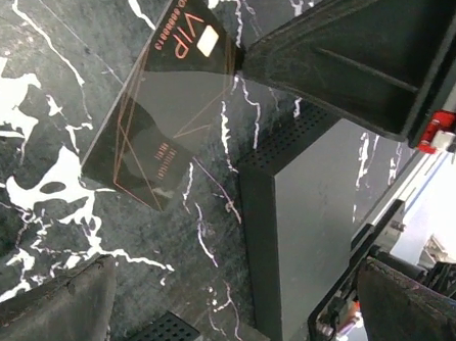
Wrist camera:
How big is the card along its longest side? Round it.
Approximately 8 centimeters.
